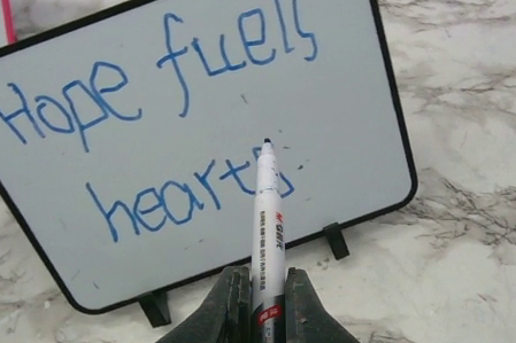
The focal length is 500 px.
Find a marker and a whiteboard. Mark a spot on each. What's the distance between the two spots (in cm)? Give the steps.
Marker: pixel (267, 271), depth ≈ 13.0 cm
Whiteboard: pixel (118, 118), depth ≈ 34.8 cm
Gap across the image ≈ 14.0 cm
Depth gap = 34.8 - 13.0 = 21.8 cm
Total distance = sqrt(gap across the image^2 + depth gap^2) = sqrt(14.0^2 + 21.8^2) = 25.9 cm
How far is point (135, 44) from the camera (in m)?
0.329
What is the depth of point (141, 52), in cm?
33.2
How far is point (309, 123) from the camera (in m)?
0.365
